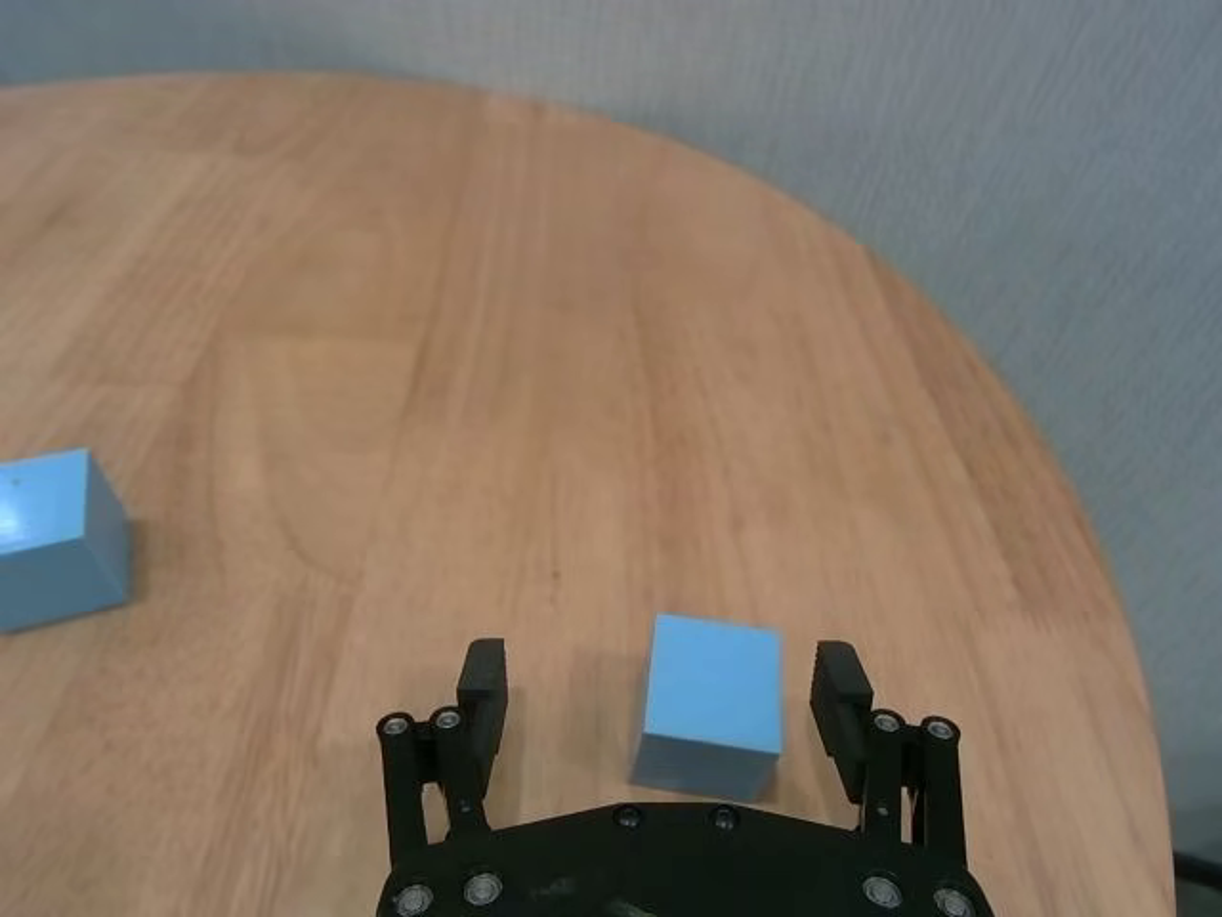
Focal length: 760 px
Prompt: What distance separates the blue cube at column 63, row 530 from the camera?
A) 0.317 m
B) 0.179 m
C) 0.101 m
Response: B

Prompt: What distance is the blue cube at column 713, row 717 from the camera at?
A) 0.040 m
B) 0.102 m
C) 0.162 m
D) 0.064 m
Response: C

